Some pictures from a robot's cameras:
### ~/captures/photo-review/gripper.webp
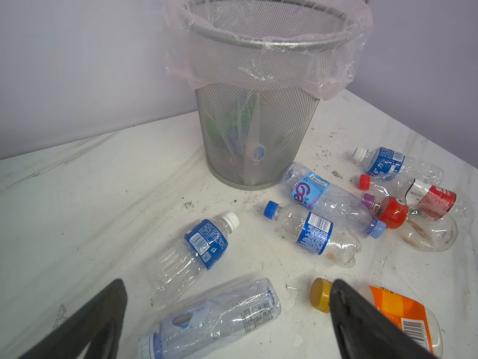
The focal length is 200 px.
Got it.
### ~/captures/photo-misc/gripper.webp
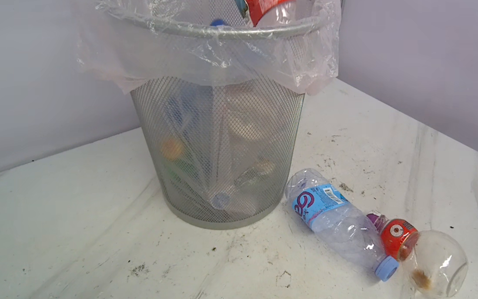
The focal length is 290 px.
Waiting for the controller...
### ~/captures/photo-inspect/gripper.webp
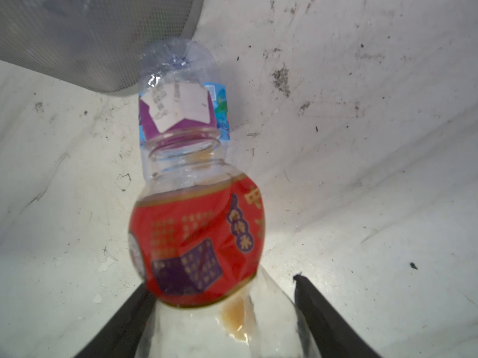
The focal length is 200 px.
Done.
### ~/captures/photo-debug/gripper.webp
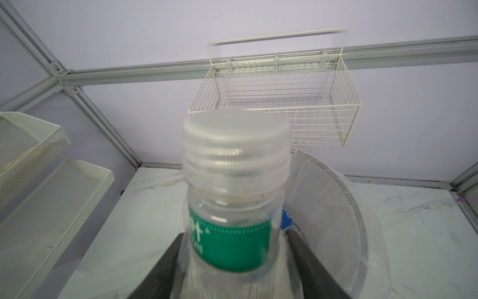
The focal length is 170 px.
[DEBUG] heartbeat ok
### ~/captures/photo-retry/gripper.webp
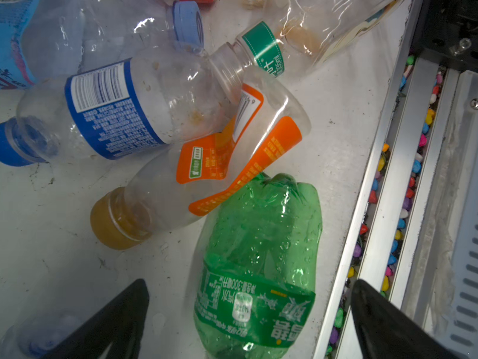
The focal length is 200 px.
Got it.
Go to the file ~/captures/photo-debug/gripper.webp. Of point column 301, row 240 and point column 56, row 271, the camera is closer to point column 301, row 240.
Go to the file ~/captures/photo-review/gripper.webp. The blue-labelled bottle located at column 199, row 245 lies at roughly 30.5 cm from the camera.
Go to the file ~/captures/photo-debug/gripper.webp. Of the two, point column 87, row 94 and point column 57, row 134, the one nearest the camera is point column 57, row 134.
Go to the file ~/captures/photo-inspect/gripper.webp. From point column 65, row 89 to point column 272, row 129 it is 30.0 cm.
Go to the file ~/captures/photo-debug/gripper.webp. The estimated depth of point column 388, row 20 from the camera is 28.9 cm.
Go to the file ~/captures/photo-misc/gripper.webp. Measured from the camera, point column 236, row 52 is 27.7 cm away.
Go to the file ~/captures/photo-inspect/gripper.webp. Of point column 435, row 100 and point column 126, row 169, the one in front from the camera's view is point column 435, row 100.
